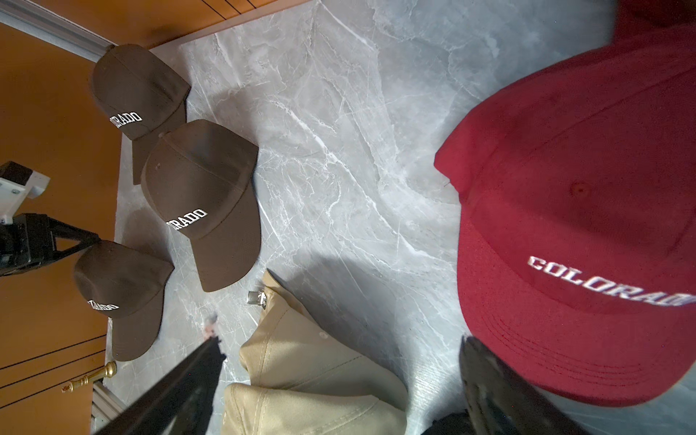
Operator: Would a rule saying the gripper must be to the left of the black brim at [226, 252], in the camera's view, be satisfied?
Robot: No.
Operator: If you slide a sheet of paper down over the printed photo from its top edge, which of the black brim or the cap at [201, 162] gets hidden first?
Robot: The cap.
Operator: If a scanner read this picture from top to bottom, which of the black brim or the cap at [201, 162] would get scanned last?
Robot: The black brim.
